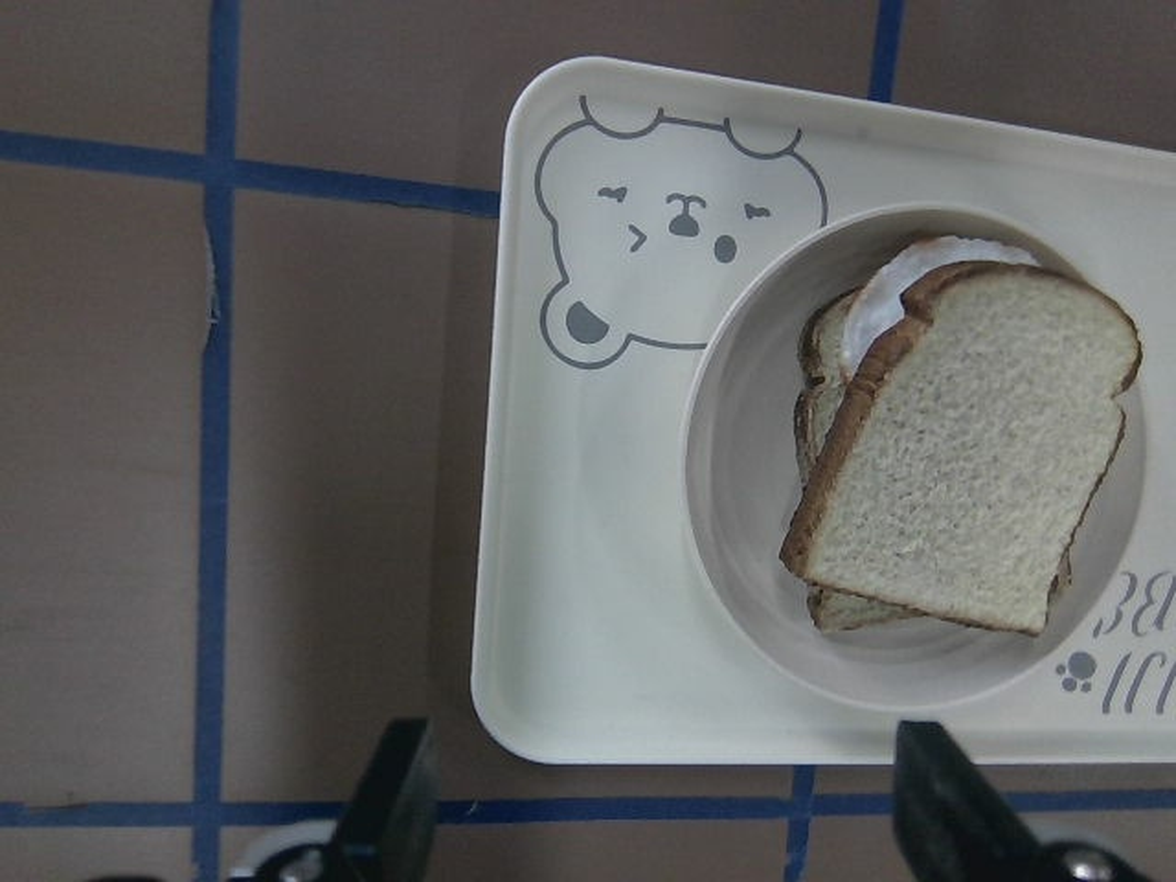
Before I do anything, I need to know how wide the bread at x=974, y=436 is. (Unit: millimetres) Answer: Looks like 99 millimetres.
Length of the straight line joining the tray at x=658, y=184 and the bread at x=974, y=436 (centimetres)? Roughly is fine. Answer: Close to 15 centimetres.
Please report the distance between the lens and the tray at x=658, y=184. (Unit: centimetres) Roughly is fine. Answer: I'd say 34 centimetres.
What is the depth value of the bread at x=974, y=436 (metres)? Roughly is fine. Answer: I'd say 0.30 metres.
